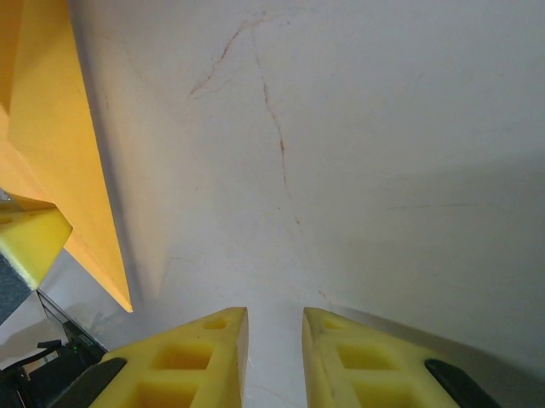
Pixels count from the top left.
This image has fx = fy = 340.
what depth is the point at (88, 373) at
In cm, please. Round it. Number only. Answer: 6
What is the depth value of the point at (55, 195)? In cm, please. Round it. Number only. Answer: 16
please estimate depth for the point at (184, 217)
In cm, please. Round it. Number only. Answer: 15
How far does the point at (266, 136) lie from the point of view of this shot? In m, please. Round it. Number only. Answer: 0.10
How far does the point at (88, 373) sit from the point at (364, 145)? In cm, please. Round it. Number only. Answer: 7
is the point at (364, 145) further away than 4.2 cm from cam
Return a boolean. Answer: True
